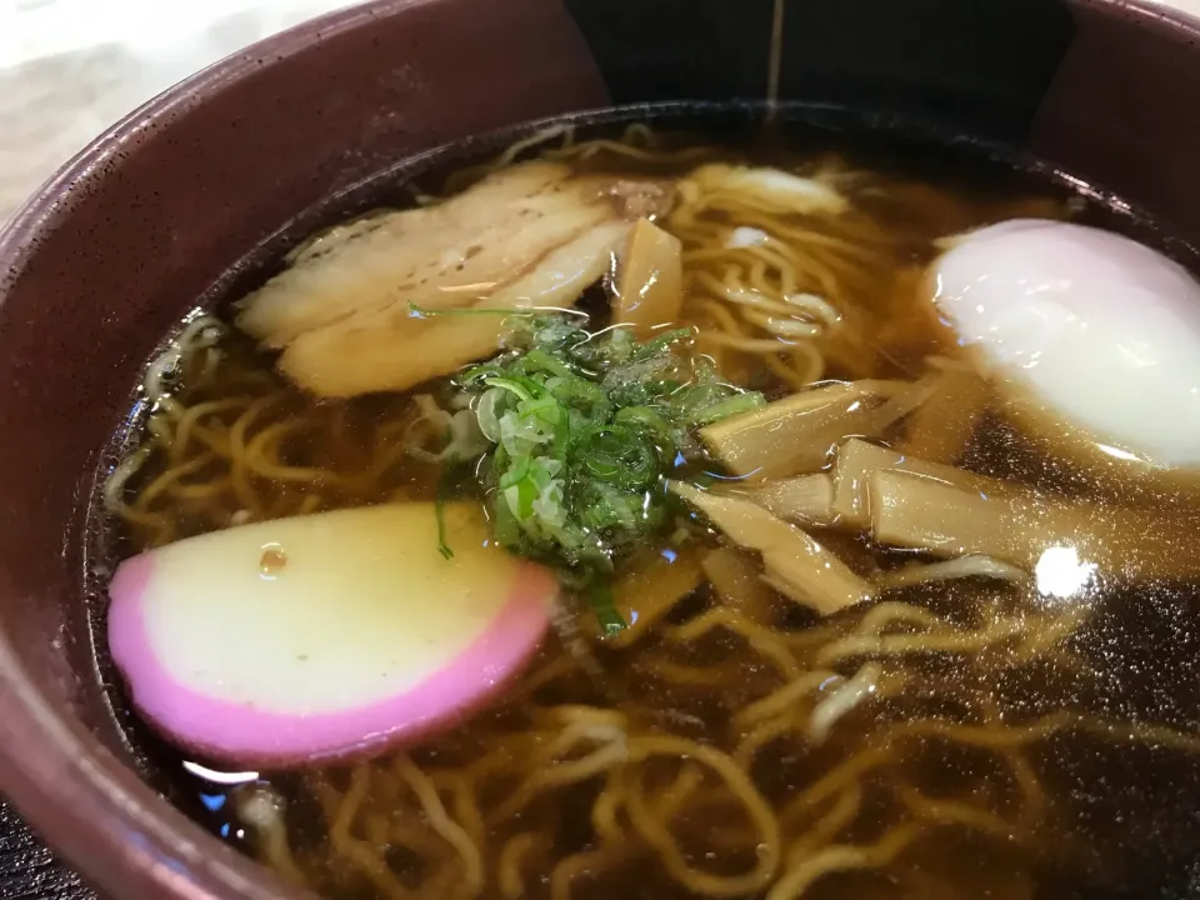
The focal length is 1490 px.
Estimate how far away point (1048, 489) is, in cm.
19.5
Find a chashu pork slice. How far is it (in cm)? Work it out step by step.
Position in the image: (433, 270)
Endpoints: (264, 345), (620, 203)
Span in pixels = √((620 - 264)² + (345 - 203)²) = 383 px
True span ≈ 5.8 cm
Distance = focal length · true span / span in pixels = 1490 · 5.8 / 383 = 22.6 cm
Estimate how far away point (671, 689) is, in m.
0.178
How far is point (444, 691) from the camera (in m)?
0.173
